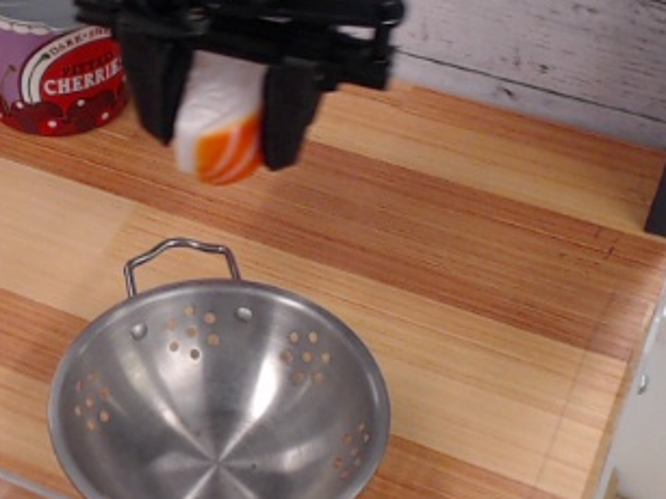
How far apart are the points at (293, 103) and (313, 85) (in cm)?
1.0
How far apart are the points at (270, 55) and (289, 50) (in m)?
0.009
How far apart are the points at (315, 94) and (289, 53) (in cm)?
1.4
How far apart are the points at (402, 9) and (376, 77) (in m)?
0.023
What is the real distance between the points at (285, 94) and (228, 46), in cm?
2.3
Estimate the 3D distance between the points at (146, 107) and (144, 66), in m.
0.019
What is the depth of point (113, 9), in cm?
40.6
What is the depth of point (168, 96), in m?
0.421
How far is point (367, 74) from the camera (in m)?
0.388
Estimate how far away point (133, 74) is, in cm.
41.1
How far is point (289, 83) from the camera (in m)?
0.389
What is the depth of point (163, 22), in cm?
39.9
